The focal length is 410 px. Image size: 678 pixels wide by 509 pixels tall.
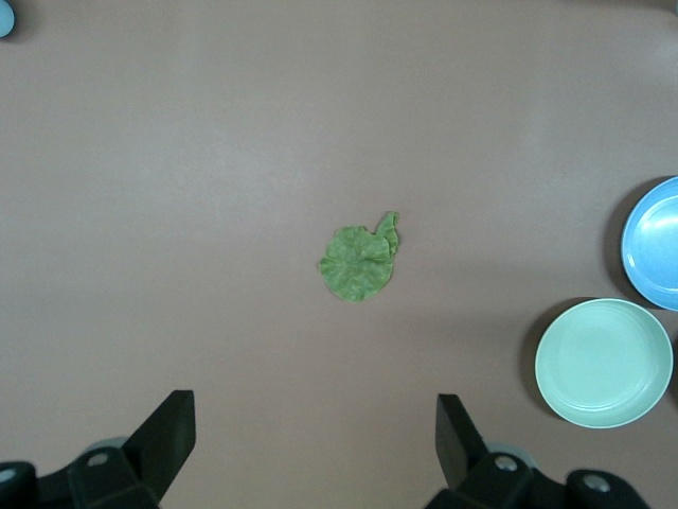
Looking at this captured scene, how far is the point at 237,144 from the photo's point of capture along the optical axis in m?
0.612

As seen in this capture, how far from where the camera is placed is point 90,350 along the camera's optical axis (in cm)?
65.4

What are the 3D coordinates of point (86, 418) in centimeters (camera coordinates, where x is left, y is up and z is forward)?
(41.9, -26.1, 66.6)

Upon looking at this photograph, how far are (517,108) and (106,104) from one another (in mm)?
611

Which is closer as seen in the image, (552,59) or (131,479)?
(131,479)

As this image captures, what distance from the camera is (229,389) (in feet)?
2.137

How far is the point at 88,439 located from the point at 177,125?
20.80 inches

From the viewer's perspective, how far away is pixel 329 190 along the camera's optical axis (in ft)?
2.014

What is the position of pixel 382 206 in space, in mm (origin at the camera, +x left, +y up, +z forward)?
(-61, 79, 613)

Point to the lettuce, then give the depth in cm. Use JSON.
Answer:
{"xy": [357, 263], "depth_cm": 61.7}

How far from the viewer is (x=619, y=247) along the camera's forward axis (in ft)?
1.989

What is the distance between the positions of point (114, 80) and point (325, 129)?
32.6 centimetres

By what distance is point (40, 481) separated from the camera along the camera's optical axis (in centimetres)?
10.5

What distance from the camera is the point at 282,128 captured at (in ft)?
1.994

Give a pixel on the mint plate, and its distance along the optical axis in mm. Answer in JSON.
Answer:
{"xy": [604, 363], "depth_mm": 616}

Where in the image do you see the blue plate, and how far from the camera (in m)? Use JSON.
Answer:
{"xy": [656, 244], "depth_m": 0.594}

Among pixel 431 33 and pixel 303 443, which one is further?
pixel 303 443

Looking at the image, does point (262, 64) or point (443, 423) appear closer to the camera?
point (443, 423)

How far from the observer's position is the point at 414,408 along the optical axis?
64.2 cm

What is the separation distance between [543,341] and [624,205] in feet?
0.766
